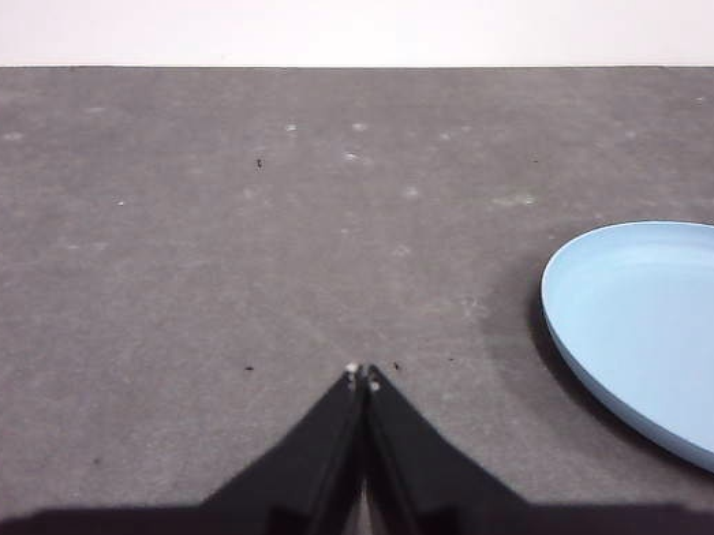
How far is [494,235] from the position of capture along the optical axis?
1.394 ft

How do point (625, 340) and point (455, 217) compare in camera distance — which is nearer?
point (625, 340)

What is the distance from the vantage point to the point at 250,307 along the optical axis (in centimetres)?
34.5

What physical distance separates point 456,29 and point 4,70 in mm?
520

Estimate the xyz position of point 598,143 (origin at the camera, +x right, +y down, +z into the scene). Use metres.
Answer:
(0.223, -0.114, 0.571)

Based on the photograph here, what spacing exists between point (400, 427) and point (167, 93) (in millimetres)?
618

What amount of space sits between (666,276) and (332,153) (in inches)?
11.08

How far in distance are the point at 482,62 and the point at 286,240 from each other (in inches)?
19.13

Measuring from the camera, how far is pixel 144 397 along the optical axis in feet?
0.936

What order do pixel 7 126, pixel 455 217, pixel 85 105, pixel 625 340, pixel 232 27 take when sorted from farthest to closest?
1. pixel 232 27
2. pixel 85 105
3. pixel 7 126
4. pixel 455 217
5. pixel 625 340

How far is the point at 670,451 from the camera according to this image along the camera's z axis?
257mm

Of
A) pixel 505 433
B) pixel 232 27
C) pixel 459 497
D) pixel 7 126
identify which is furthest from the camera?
pixel 232 27

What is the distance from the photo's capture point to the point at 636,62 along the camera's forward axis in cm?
80.2

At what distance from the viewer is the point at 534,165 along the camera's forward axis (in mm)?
527

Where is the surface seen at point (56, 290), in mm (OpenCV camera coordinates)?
(-169, 13, 352)

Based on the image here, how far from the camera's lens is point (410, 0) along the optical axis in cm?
72.6

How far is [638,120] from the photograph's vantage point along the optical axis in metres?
0.628

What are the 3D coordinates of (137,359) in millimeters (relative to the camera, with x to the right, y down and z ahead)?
(-108, 45, 306)

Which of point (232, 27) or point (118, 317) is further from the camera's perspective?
point (232, 27)

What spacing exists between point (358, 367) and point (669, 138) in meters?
0.456

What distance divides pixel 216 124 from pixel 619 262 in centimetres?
37.6

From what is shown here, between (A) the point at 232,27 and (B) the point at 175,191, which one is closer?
(B) the point at 175,191

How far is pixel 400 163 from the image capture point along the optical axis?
522mm
